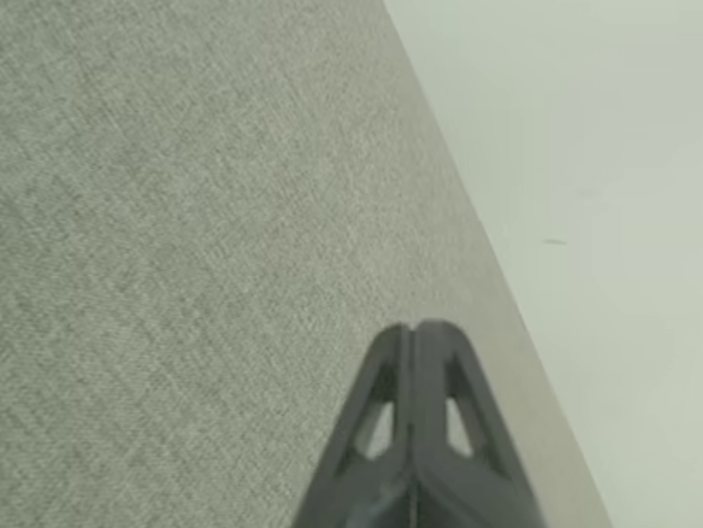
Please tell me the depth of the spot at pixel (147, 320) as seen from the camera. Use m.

0.216 m

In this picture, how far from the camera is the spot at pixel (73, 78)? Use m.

0.217 m

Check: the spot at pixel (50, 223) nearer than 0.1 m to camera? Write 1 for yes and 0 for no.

0

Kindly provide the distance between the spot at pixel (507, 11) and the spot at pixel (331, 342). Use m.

0.313 m

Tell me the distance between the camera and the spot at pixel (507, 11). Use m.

0.527 m

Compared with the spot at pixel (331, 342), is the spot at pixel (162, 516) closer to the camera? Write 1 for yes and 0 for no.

1

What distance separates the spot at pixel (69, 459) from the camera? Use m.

0.182 m

